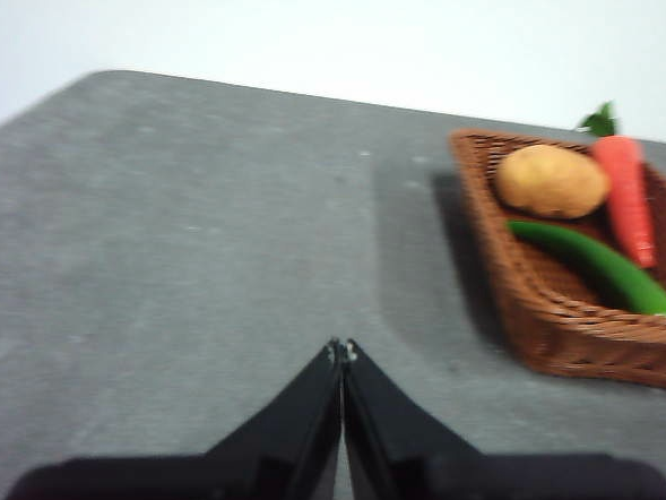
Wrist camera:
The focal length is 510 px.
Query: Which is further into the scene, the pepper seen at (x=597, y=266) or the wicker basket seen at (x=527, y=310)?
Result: the pepper
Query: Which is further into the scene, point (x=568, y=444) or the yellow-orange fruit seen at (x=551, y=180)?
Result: the yellow-orange fruit seen at (x=551, y=180)
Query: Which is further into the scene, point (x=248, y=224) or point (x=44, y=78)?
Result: point (x=44, y=78)
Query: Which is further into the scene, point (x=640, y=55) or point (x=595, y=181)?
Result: point (x=640, y=55)
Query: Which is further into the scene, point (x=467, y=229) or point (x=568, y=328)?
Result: point (x=467, y=229)
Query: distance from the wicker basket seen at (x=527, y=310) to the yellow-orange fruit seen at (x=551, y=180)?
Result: 20.4 centimetres
